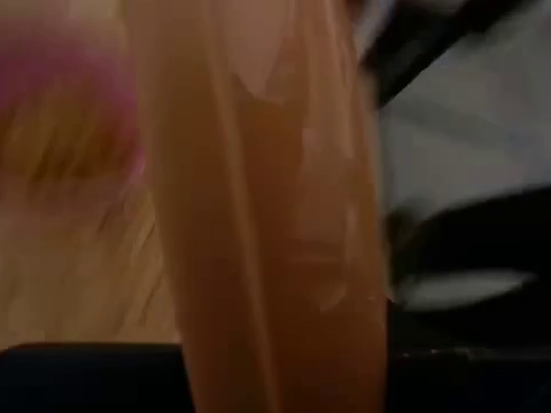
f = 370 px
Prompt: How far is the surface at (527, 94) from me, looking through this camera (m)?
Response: 2.52 m.

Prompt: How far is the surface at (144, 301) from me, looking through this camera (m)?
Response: 0.31 m.

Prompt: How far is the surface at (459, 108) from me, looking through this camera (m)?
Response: 2.12 m.

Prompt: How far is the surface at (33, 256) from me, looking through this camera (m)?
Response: 0.29 m.

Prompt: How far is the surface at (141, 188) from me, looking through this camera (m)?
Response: 0.35 m.

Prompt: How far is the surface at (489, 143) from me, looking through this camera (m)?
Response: 2.10 m.

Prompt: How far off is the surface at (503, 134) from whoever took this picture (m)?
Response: 2.20 m.

